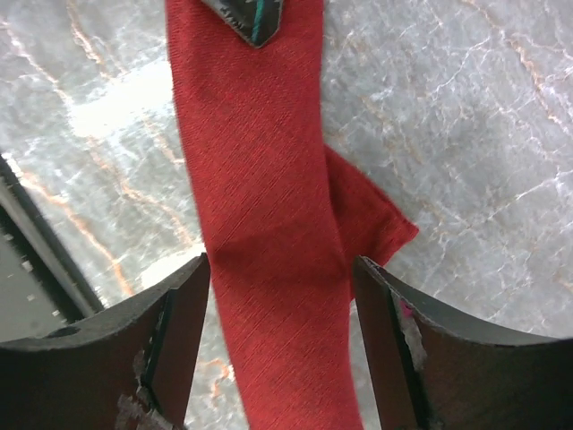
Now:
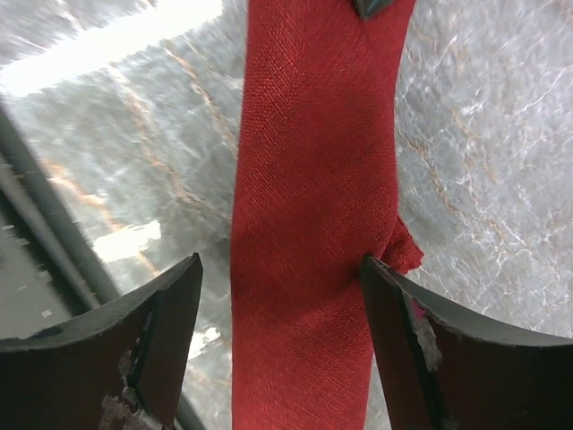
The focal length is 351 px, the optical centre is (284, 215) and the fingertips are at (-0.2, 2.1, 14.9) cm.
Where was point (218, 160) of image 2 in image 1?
[154, 160]
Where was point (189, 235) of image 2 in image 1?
[137, 226]
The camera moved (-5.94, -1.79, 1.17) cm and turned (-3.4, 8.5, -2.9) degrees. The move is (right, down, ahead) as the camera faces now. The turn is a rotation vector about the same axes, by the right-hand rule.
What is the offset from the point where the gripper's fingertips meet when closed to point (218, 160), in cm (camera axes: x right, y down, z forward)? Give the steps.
Match in image 1: (154, 160)
Lens distortion: small
Without the rotation = (154, 160) rotated by (3.4, -8.5, 2.9) degrees = (93, 125)
Parallax in x = 93 - 218 = -125 px
Pixels from centre = 93 - 284 = -191 px
Depth = (focal length * move right - pixels from centre * move ahead) / parallax = (351 * (-5.94) - (-191) * 1.17) / (-125) = (-2084.94 - (-223.47)) / (-125) = -1861.47 / (-125) = 14.9 cm
Right of the camera = (x - centre x) * depth / focal length = (218 - 284) * 14.9 / 351 = -2.8 cm
Down from the camera = (y - centre y) * depth / focal length = (160 - 215) * 14.9 / 351 = -2.3 cm
From the fingertips = (right, down, depth) - fingertips = (-2.8, -2.3, 14.9) - (-0.2, 2.1, 14.9) = (-2.6, -4.4, 0.0) cm
Between the fingers? no
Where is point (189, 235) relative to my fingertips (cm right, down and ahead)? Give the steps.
Match in image 1: (137, 226)
Lens distortion: small
Without the rotation = (137, 226) rotated by (3.4, -8.5, 2.9) degrees = (71, 196)
Parallax in x = 71 - 189 = -118 px
Pixels from centre = 71 - 284 = -213 px
Depth = (focal length * move right - pixels from centre * move ahead) / parallax = (351 * (-5.94) - (-213) * 1.17) / (-118) = (-2084.94 - (-249.21)) / (-118) = -1835.73 / (-118) = 15.6 cm
Right of the camera = (x - centre x) * depth / focal length = (189 - 284) * 15.6 / 351 = -4.2 cm
Down from the camera = (y - centre y) * depth / focal length = (235 - 215) * 15.6 / 351 = 0.9 cm
From the fingertips = (right, down, depth) - fingertips = (-4.2, 0.9, 15.6) - (-0.2, 2.1, 14.9) = (-4.0, -1.2, 0.7) cm
Between the fingers? maybe
